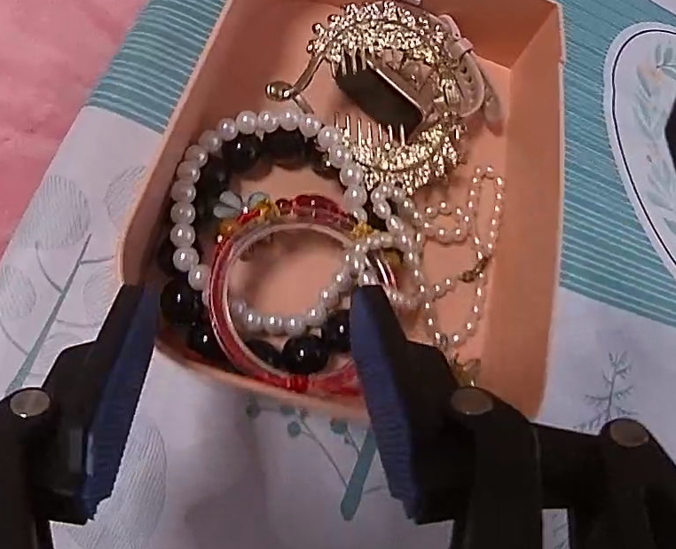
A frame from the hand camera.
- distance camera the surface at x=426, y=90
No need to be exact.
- Approx. 20 cm
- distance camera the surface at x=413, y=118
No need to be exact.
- Approx. 20 cm
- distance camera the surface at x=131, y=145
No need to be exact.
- Approx. 19 cm
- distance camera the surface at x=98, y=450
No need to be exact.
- Approx. 8 cm
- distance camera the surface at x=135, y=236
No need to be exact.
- Approx. 14 cm
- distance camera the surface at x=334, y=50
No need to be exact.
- Approx. 19 cm
